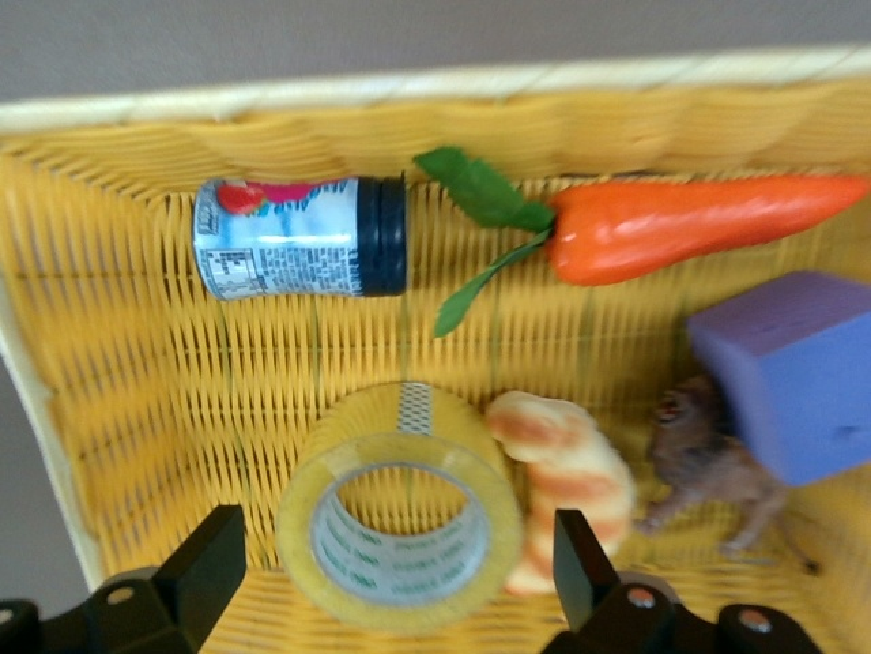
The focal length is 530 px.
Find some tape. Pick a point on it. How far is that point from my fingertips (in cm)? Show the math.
Where the fingertips would meet: at (404, 521), depth ≈ 16.4 cm
Tape: at (379, 579), depth ≈ 26.2 cm
Ahead = object depth - fingertip depth = 26.2 - 16.4 = 9.8 cm
Right of the fingertips ≈ -1.9 cm
Down from the fingertips ≈ 6.5 cm
Distance = √(ahead² + right² + down²) = √(9.8² + (-1.9)² + 6.5²) = 11.9 cm
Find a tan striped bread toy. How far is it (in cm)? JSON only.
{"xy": [576, 470], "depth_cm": 24.3}
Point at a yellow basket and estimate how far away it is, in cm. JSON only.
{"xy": [173, 401], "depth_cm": 26.5}
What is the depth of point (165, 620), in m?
0.10
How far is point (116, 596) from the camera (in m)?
0.10
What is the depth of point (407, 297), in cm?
25.2
